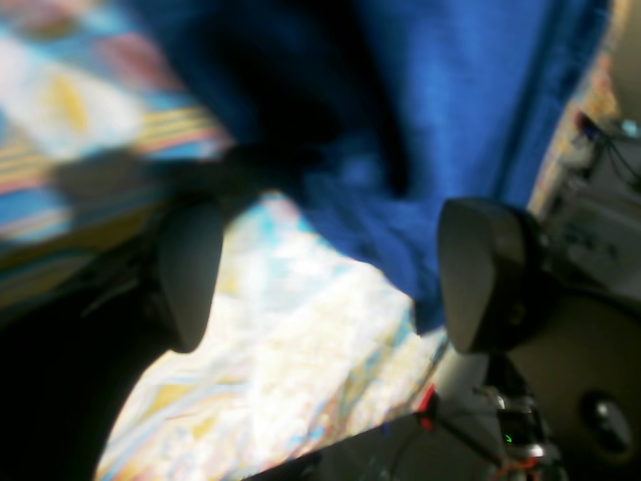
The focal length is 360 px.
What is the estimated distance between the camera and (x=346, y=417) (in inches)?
12.97

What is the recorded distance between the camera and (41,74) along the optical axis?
7.7cm

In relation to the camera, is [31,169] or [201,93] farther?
[201,93]

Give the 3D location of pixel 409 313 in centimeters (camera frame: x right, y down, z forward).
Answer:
(8.7, 7.1, 34.9)

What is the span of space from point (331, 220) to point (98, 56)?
0.103 meters

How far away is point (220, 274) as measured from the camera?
0.134 meters

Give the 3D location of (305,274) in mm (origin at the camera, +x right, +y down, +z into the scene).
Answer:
(-7, 16, 178)

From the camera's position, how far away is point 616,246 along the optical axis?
184.2cm

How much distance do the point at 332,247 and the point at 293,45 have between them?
3.64 inches

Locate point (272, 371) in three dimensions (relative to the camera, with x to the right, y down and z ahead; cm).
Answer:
(-2.5, 7.0, 19.4)

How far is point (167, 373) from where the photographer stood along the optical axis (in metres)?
0.133

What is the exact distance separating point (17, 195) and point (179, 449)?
0.408 feet

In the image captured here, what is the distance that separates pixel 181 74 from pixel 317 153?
58 mm

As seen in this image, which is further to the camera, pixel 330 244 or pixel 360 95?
pixel 330 244

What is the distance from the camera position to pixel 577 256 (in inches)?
77.12

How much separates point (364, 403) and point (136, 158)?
0.333 m

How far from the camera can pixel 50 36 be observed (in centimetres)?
7.6

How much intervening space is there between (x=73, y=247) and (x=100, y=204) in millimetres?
13

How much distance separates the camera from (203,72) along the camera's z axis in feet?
0.328

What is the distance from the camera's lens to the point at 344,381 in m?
0.287

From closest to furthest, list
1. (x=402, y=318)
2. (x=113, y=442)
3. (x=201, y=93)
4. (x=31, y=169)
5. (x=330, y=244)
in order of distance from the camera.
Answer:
(x=31, y=169)
(x=201, y=93)
(x=113, y=442)
(x=330, y=244)
(x=402, y=318)

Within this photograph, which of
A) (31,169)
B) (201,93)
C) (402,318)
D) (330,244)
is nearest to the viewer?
(31,169)

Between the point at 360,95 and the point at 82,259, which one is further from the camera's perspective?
the point at 360,95
